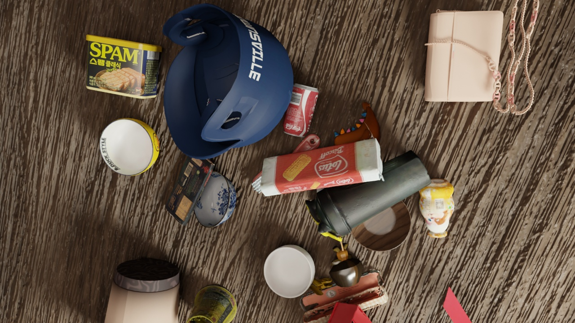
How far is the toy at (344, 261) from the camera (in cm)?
83.9
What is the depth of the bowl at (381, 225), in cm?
81.8
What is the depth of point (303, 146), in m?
0.819
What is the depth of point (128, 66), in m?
0.792
